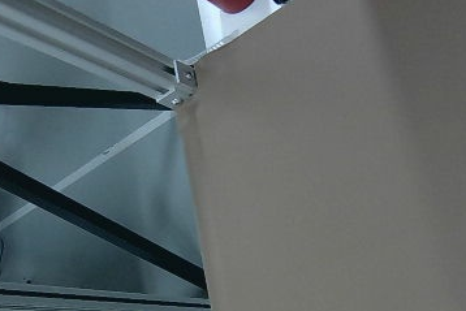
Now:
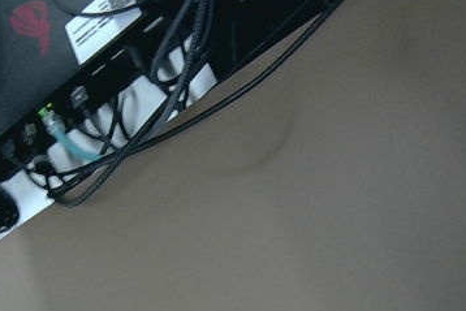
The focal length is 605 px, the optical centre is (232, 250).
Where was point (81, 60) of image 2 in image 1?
out of view
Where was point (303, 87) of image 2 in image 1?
out of view
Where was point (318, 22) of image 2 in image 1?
out of view
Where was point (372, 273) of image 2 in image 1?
out of view
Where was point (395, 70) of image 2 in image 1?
out of view
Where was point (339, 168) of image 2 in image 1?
out of view
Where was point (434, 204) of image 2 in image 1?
out of view
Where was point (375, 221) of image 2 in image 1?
out of view
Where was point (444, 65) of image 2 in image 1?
out of view
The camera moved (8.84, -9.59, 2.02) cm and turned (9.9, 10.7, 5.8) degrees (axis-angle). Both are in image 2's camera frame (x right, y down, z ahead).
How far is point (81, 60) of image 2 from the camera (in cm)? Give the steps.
Same point in image 1: out of view, so can't triangulate
Estimated depth ≈ 47.9 cm
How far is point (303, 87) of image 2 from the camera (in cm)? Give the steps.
Same point in image 1: out of view, so can't triangulate
Estimated depth ≈ 39.7 cm
